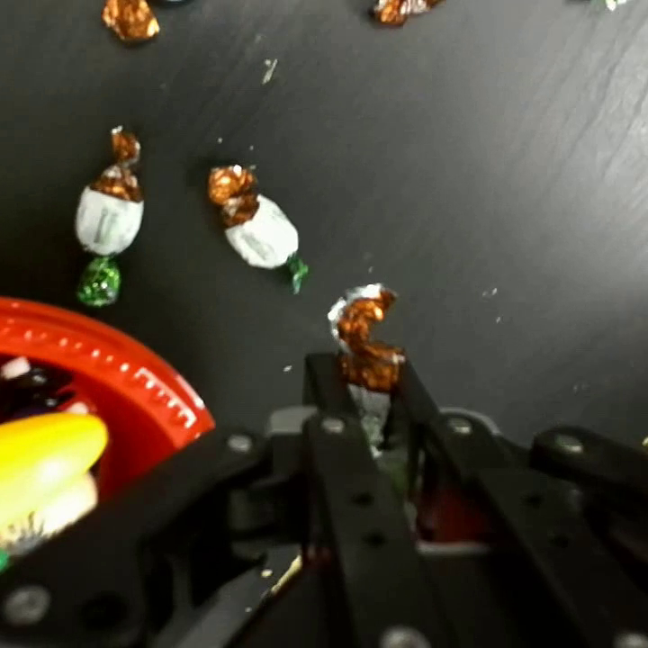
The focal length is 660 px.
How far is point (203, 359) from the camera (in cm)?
27.1
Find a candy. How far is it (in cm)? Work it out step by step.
Pixel: (256, 223)
Opposite edges: (234, 247), (281, 211)
Span in pixels = √((281 - 234)² + (247 - 211)²) = 59 px
Real span ≈ 2.1 cm
Depth = focal length · real span / span in pixels = 660 · 2.1 / 59 = 23.5 cm
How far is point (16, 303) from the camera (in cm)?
20.2
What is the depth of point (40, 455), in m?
0.205
